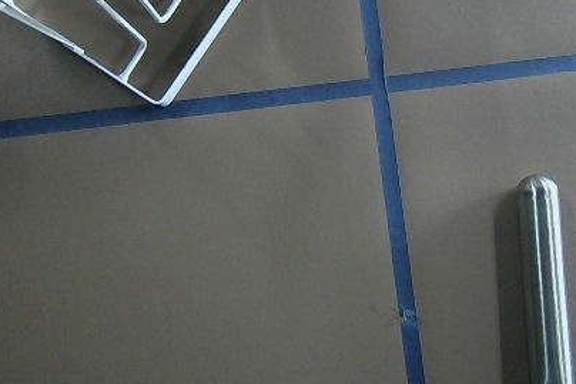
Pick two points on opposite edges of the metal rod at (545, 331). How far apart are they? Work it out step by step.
Physical size ≈ 2.2 cm
Endpoints: (529, 333), (569, 330)
Size in the image = √((569 − 529)² + (333 − 330)²) = 40 px
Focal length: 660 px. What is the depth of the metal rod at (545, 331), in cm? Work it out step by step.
Distance = focal length × physical size / size in the image = 660 × 2.2 / 40 = 36.3 cm
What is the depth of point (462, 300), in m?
0.38
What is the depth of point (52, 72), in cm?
37.3
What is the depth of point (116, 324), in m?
0.37
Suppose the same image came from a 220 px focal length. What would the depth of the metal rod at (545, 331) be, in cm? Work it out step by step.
Distance = focal length × physical size / size in the image = 220 × 2.2 / 40 = 12.1 cm
